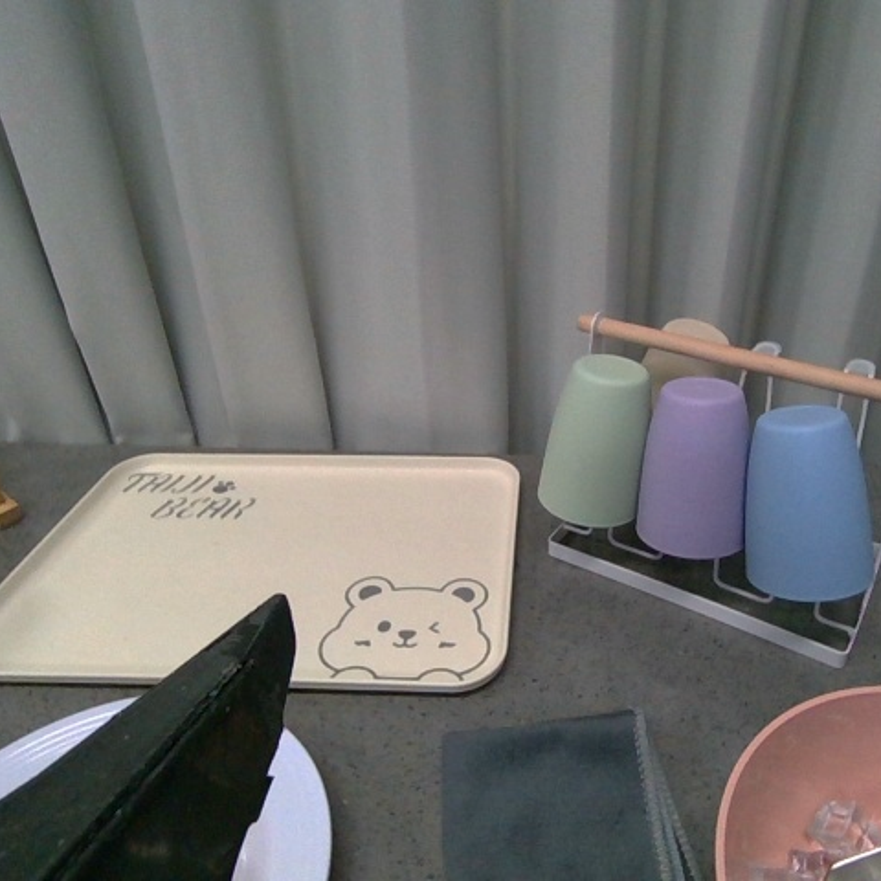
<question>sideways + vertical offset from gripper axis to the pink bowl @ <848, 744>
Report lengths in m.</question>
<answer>Move the gripper 0.145 m to the right and 0.220 m down.</answer>
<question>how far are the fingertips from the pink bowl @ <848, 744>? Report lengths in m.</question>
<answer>Estimated at 0.303 m.</answer>
